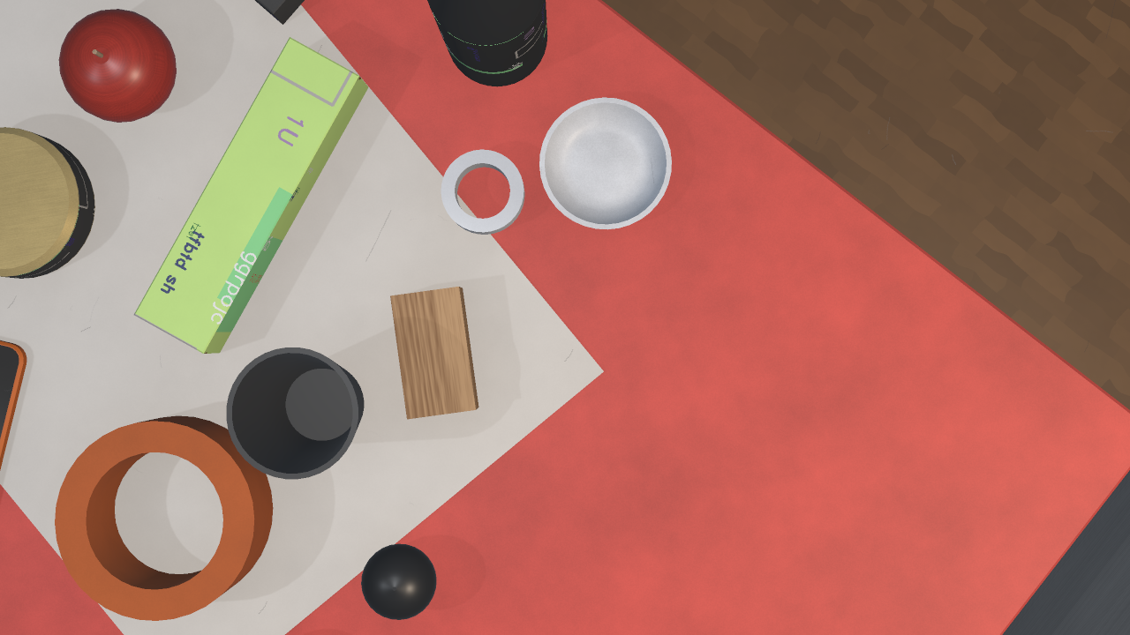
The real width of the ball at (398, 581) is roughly 4.1 centimeters.
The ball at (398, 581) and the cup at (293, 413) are 11.9 centimeters apart.
